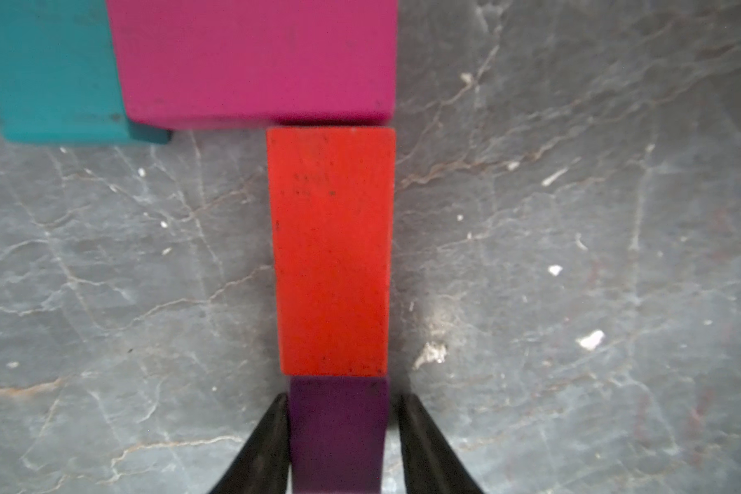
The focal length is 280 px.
The gap from the gripper tips to the purple block is around 1.5 centimetres.
